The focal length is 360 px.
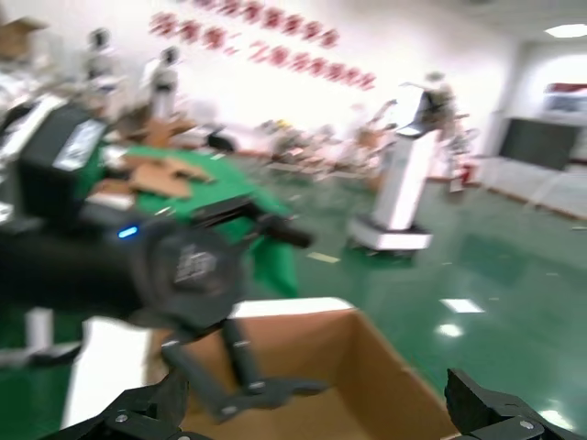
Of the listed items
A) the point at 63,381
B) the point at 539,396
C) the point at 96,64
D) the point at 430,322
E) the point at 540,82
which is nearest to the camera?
the point at 63,381

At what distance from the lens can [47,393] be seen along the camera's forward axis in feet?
4.205

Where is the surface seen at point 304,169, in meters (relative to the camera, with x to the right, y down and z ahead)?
(0.124, -0.768, 5.191)

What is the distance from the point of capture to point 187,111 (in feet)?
16.001

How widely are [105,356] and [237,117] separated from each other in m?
4.822

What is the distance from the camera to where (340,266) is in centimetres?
274.4

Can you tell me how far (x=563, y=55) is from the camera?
5287 mm

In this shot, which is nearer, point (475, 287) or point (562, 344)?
point (562, 344)

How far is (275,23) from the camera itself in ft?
15.752

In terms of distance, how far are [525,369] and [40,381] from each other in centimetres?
230.6

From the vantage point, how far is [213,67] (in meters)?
4.785

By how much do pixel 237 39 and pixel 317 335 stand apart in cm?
499.3

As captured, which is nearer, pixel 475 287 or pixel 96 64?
pixel 475 287

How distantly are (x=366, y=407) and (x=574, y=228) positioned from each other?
6.059 metres

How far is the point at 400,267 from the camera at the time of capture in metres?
2.934

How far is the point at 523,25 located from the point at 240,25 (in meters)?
4.133

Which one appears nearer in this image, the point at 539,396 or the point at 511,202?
the point at 539,396

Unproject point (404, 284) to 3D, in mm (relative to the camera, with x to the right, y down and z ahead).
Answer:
(809, 460, 2656)

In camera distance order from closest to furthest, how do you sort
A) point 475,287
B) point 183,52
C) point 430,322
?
1. point 430,322
2. point 475,287
3. point 183,52

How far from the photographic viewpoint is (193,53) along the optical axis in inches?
183.58

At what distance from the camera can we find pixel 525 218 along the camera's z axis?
17.419 ft

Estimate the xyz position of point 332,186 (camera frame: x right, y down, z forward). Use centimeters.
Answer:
(51.9, -50.3, 505.7)

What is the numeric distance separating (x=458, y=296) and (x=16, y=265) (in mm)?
2853
